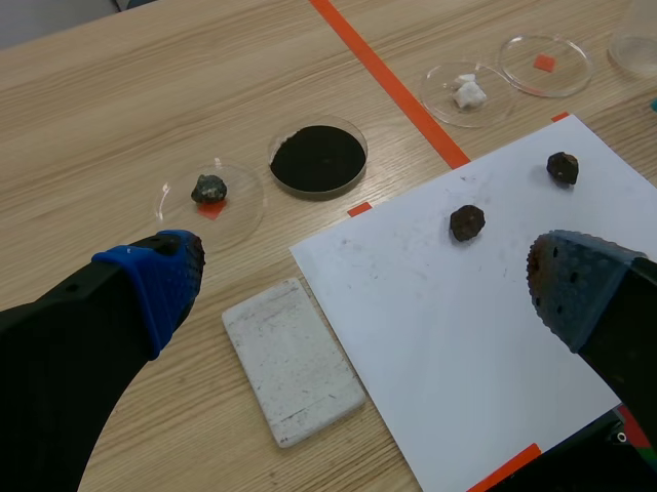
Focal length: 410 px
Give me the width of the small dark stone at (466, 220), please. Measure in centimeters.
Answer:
2.7
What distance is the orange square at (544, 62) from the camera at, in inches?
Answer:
16.3
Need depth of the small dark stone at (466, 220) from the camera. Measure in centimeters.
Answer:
30.9
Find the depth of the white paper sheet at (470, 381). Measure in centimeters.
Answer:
27.0
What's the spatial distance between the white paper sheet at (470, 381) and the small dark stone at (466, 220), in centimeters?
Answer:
11.8
